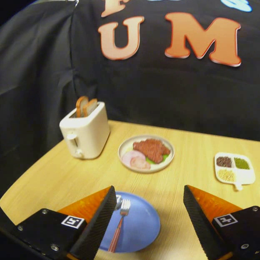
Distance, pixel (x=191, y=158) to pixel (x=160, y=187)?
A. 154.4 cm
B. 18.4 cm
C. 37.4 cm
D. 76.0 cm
B
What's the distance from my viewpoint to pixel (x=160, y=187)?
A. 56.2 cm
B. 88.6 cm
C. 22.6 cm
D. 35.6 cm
D
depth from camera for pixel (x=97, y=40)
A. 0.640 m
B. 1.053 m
A
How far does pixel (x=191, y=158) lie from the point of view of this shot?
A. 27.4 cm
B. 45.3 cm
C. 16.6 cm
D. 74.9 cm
B
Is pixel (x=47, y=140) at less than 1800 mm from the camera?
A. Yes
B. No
A
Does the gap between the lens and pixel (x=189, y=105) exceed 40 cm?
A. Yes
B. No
A
